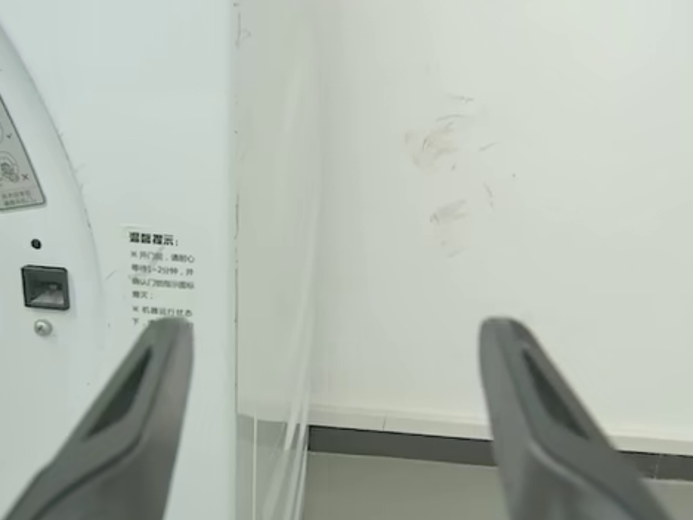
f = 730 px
closest to cam between the spot at pixel (336,86) and the spot at pixel (370,448)?
A) the spot at pixel (336,86) B) the spot at pixel (370,448)
A)
What distance is the spot at pixel (506,70) from the camera at?
A) 895 mm B) 1652 mm
A)
How far is the spot at pixel (408,381) from me, looking through this camera?
A) 1574 mm B) 1031 mm
B)
What's the range from the camera to the spot at pixel (398,424)?
A) 1040 mm B) 109 mm C) 231 mm D) 490 mm
A)
